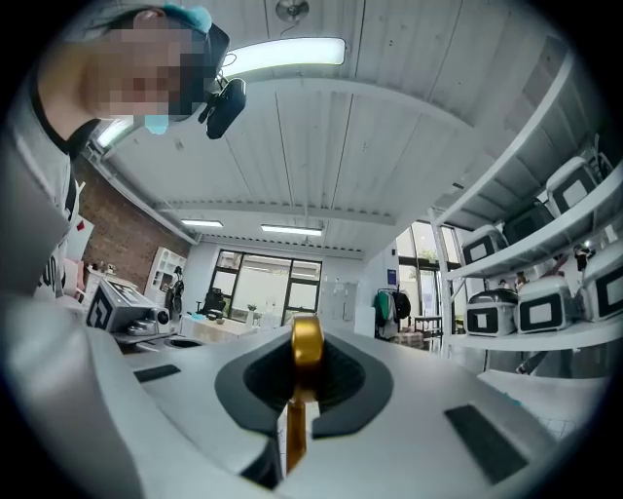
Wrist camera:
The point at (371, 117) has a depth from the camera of 1.08 m.
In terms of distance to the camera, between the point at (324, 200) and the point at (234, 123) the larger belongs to the point at (324, 200).
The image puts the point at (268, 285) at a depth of 4.03 m.
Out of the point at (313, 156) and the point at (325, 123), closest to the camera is the point at (325, 123).
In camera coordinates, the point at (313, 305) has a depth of 3.82 m.
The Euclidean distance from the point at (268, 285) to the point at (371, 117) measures 4.15 m.
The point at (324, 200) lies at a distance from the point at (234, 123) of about 1.65 m.
